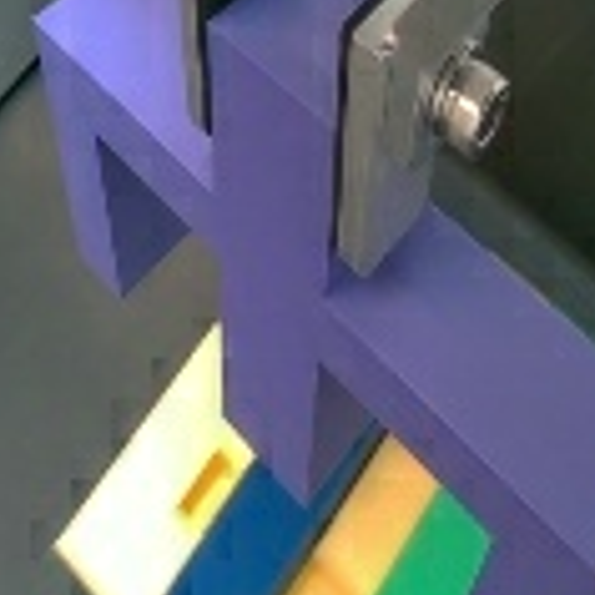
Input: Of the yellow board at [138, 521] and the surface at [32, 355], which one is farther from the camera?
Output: The surface at [32, 355].
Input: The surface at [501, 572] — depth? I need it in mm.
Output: 152 mm.
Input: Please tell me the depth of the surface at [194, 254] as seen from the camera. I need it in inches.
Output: 19.5 in.
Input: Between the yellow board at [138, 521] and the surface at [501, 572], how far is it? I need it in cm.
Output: 26.2 cm.
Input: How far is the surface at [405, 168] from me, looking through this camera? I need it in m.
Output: 0.129 m.
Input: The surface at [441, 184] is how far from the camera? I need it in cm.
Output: 50.4 cm.
